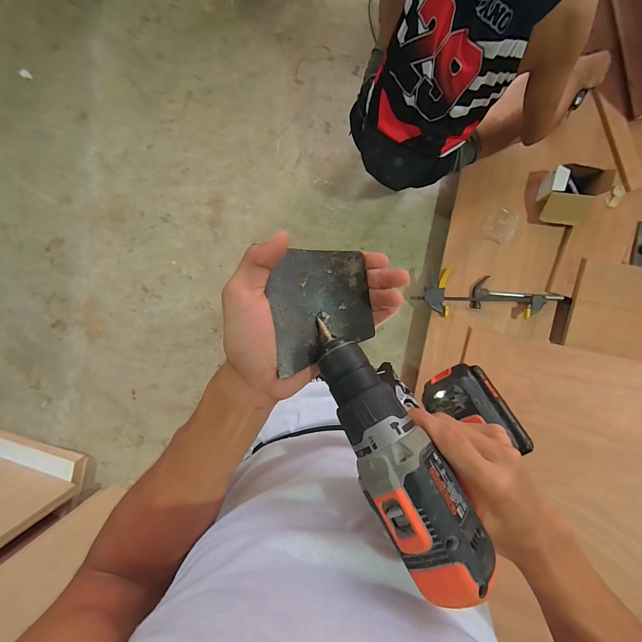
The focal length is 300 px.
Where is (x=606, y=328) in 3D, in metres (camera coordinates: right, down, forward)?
(1.079, 0.032, 1.122)

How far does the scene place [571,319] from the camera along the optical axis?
112.0cm

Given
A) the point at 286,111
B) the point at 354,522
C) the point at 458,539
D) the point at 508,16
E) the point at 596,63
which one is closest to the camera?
the point at 458,539

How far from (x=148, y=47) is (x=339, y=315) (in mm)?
2007

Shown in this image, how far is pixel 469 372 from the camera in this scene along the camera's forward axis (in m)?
0.347

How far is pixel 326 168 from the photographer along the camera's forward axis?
138.5cm

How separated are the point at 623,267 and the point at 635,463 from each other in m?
0.691

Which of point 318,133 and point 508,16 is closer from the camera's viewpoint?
point 508,16

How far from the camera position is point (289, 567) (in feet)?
0.689

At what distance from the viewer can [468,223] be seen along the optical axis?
1180 mm

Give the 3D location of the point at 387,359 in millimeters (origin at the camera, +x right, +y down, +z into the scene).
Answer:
(290, 167, 1299)

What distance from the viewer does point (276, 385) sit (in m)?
0.247

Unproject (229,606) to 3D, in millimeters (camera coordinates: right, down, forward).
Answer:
(-55, 172, 177)

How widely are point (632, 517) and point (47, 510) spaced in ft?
7.471

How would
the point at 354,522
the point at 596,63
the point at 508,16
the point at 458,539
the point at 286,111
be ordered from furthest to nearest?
the point at 286,111 > the point at 596,63 > the point at 508,16 > the point at 354,522 > the point at 458,539

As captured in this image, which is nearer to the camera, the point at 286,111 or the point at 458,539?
the point at 458,539

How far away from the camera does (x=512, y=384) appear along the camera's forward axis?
1068 mm

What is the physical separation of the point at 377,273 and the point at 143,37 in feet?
6.731

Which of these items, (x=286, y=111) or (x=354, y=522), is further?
(x=286, y=111)

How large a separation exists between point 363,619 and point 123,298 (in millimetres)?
1668

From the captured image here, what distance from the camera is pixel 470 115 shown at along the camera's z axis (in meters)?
0.842

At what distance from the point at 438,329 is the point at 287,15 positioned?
5.127 ft

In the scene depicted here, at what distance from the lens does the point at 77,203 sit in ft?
4.857
